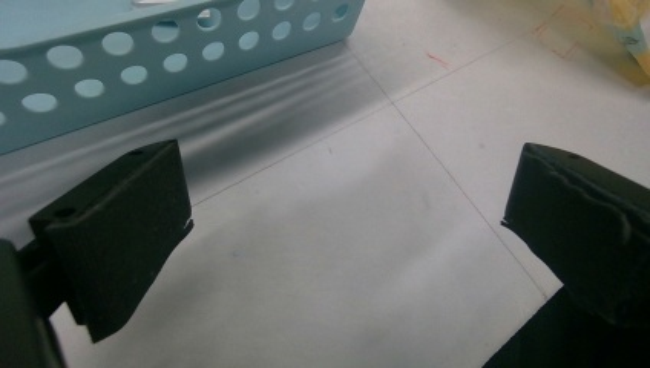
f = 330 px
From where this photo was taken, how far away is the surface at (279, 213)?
Approximately 13 centimetres
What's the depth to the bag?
Approximately 20 centimetres
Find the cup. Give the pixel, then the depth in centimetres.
Cup not visible
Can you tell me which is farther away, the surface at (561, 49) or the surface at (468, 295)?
The surface at (561, 49)
